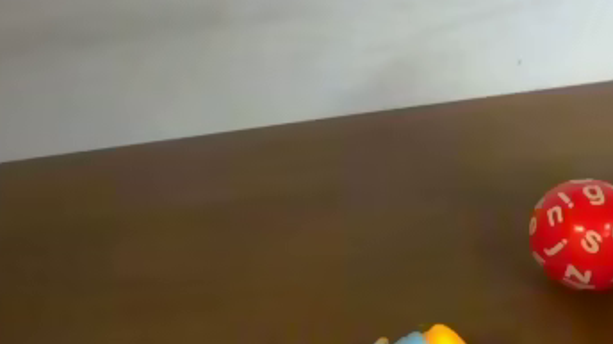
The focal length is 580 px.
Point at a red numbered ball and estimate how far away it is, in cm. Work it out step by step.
Location: (587, 223)
Edge pixels: (587, 180), (587, 289)
Span in the image = 289 - 180 = 109 px
True span: about 6.2 cm
Distance from the camera = focal length * true span / span in the image = 580 * 6.2 / 109 = 33.0 cm
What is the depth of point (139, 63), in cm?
62.1
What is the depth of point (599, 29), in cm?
58.4
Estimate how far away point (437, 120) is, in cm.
58.9
